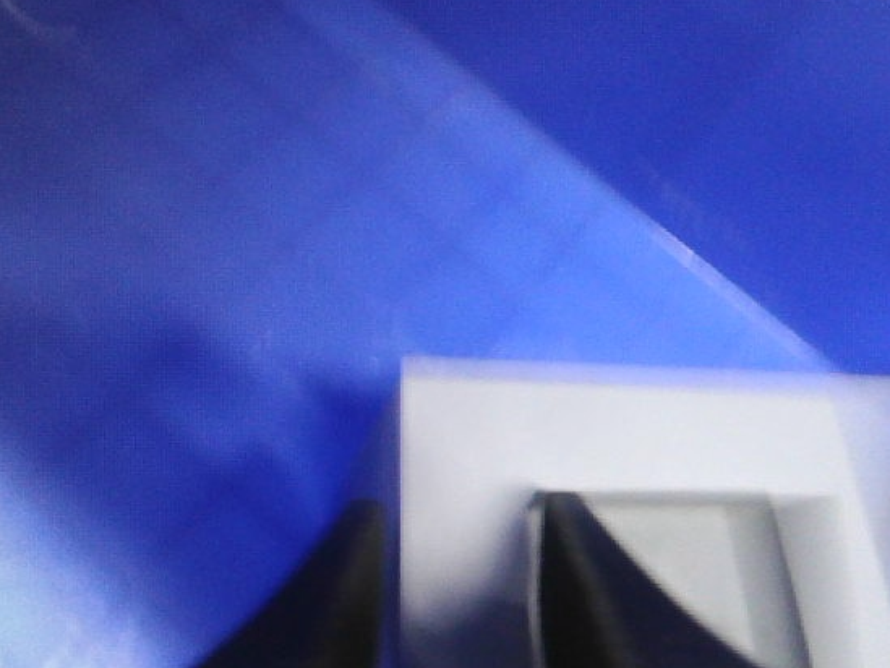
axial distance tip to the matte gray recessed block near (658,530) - 32 millimetres.
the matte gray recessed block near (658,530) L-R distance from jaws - 39 millimetres right.
